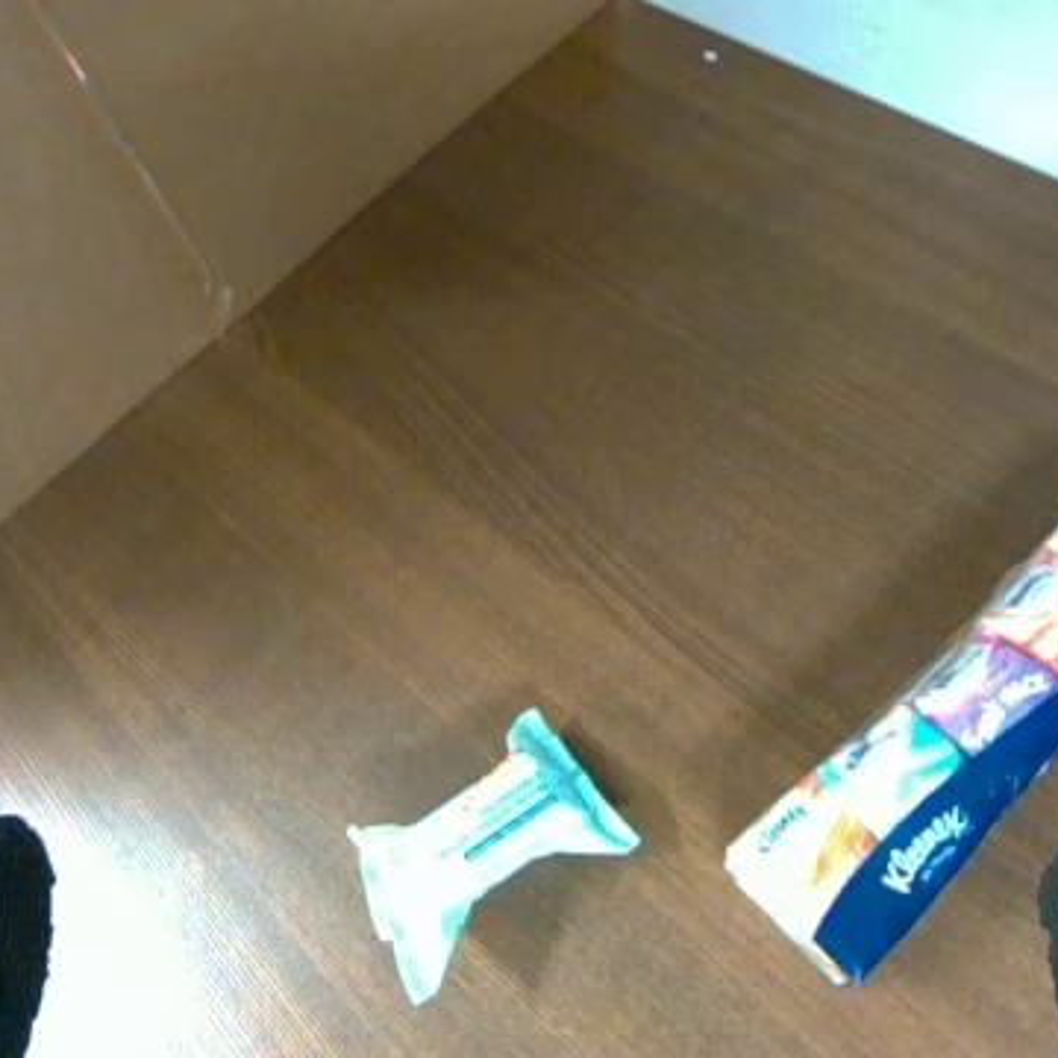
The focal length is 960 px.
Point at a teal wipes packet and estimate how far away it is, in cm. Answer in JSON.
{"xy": [533, 812], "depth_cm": 43.7}
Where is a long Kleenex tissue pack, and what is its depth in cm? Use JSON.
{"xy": [847, 856], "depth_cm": 40.2}
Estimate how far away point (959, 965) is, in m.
0.429
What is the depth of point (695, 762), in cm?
48.5
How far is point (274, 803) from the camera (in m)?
0.501
